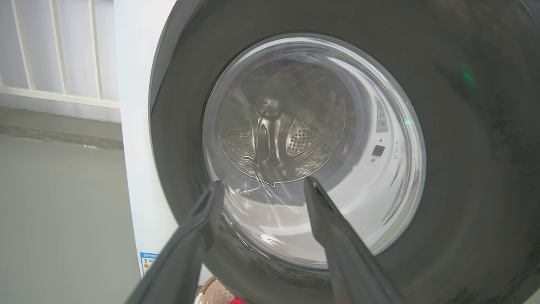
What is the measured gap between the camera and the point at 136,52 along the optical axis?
0.286 metres

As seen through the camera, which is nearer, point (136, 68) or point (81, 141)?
point (136, 68)

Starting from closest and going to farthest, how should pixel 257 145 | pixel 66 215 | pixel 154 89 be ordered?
pixel 154 89 → pixel 257 145 → pixel 66 215

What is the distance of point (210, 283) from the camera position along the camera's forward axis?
411mm

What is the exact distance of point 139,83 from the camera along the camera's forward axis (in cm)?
30.4

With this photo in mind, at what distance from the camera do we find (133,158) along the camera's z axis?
35.3cm

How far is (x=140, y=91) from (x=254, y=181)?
0.256 meters

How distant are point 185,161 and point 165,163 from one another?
0.032 metres

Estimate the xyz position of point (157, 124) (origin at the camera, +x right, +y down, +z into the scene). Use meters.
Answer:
(-0.168, -0.033, 0.308)

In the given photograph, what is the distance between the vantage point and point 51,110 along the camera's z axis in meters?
1.042

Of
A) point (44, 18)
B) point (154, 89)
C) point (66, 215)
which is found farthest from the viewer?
point (44, 18)

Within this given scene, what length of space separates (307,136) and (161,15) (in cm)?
29.8

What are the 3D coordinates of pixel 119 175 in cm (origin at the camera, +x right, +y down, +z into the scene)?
(-63.5, 11.9, 86.1)

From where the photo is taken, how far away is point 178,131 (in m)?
0.320

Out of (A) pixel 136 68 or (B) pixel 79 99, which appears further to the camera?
(B) pixel 79 99

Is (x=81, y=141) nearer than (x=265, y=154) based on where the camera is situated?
No

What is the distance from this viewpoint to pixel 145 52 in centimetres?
28.5

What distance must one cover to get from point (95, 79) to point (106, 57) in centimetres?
11.9

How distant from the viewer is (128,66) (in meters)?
0.294

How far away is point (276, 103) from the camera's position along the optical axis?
1.231 ft

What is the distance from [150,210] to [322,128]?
1.212 ft

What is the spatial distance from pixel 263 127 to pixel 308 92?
0.104m

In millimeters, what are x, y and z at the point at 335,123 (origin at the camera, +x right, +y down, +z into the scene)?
(124, -44, 391)
